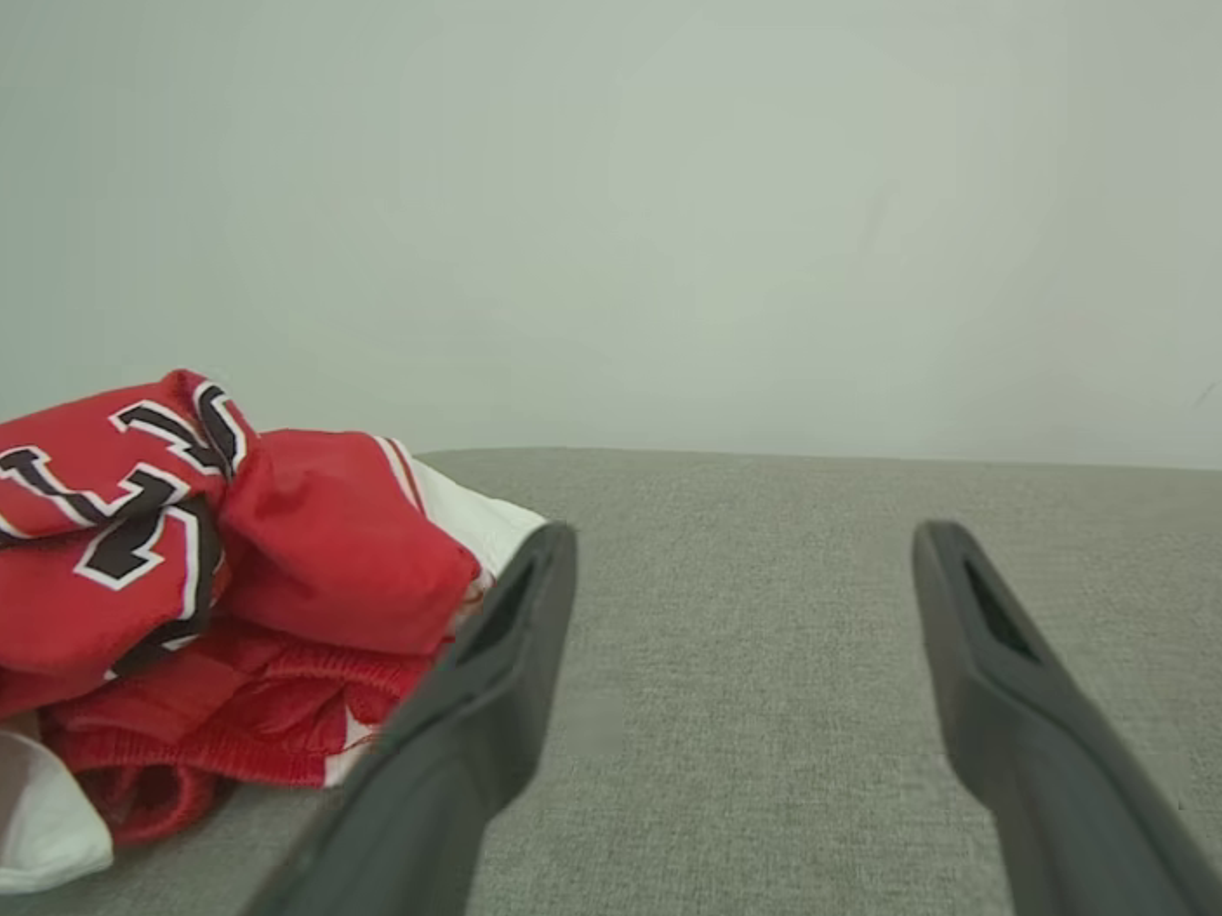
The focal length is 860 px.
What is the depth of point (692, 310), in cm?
61.0
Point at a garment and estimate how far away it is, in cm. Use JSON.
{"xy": [166, 588], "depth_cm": 20.5}
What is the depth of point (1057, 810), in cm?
6.9
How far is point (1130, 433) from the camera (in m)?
0.62
